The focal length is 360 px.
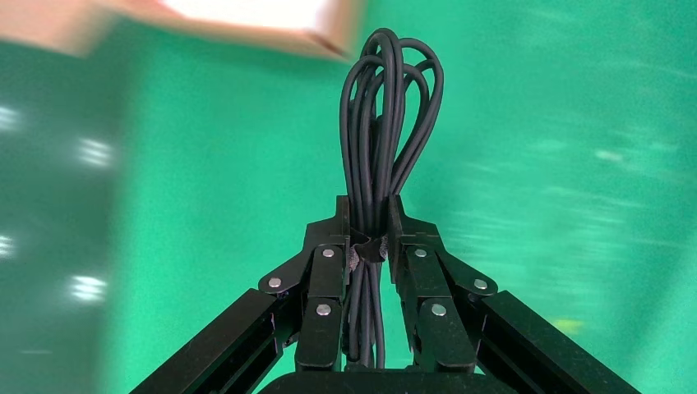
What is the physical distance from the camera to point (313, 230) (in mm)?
138

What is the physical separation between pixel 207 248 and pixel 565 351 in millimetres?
221

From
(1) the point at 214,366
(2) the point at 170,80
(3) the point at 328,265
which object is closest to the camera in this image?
(1) the point at 214,366

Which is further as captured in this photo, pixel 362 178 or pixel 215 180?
pixel 215 180

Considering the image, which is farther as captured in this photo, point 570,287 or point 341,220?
point 570,287

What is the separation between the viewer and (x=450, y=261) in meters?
0.119

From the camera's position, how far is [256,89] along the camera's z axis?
0.228 metres

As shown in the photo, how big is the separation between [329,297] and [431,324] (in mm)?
29

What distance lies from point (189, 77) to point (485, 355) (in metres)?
0.223

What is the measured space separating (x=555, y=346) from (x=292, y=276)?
2.87 inches

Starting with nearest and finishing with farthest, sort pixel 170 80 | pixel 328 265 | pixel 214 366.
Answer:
pixel 214 366, pixel 328 265, pixel 170 80

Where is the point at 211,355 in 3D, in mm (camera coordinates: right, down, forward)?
(-31, 35, 81)

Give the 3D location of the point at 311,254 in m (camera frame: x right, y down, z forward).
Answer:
(-0.013, 0.018, 0.125)

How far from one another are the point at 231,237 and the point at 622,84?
0.294m

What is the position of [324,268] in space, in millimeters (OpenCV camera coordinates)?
(-8, 21, 113)

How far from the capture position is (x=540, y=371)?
0.085 meters

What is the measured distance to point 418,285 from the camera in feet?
0.337

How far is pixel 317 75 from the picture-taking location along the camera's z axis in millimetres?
229

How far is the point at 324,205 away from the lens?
0.244 meters

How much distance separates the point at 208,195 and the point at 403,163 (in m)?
0.145

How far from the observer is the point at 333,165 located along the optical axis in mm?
240

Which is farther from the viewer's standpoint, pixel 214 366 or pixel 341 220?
pixel 341 220

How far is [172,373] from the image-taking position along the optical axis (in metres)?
0.076
